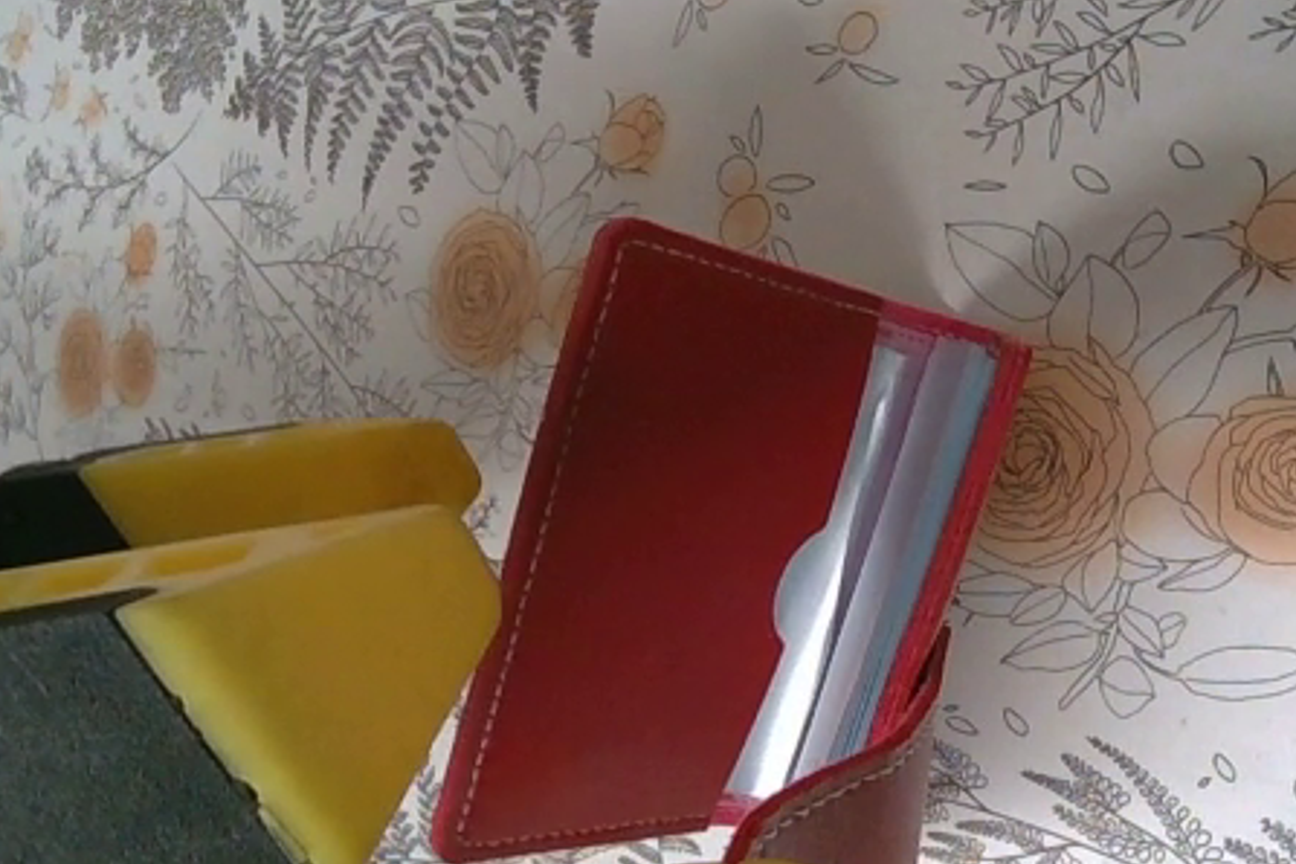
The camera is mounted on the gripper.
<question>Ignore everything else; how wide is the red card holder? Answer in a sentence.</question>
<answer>I'd put it at 72 mm.</answer>
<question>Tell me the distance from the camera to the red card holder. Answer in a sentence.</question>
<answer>The camera is 173 mm from the red card holder.</answer>
